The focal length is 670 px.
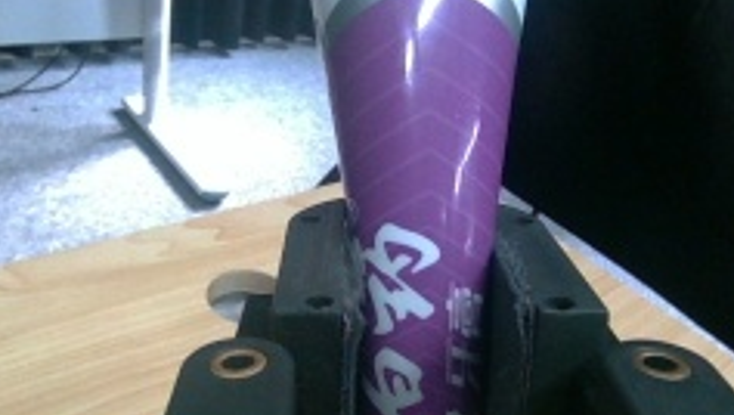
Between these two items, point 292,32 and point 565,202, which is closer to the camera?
point 565,202

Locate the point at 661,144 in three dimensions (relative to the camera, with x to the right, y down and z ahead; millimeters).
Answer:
(549, -117, 1276)

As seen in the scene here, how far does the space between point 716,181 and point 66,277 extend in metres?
1.148

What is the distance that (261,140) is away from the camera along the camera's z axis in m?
1.847

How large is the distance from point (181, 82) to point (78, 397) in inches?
73.46

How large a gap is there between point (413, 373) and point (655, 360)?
1.13 inches

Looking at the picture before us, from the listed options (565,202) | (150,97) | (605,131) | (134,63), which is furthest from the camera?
(134,63)

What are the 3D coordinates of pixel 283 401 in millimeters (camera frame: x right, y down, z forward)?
(-8, 19, 66)

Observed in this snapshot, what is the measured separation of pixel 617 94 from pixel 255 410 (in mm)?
1380

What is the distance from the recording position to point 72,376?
0.316m

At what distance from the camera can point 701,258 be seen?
4.070 feet

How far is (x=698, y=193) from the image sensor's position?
1.233 m

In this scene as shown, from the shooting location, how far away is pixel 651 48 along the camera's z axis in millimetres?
1267

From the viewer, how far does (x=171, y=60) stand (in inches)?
85.79

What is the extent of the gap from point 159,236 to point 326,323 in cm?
36.9

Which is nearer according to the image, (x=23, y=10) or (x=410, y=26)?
(x=410, y=26)

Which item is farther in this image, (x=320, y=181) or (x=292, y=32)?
(x=292, y=32)

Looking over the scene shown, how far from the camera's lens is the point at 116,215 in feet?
4.693

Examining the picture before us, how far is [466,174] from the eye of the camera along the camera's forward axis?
0.287 feet

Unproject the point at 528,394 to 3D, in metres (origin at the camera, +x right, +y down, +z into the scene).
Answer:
(0.019, 0.022, 0.079)

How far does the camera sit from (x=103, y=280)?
1.241 feet

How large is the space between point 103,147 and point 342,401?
171.1 cm

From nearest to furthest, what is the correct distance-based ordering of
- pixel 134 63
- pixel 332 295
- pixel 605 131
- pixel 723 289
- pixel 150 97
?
1. pixel 332 295
2. pixel 723 289
3. pixel 605 131
4. pixel 150 97
5. pixel 134 63
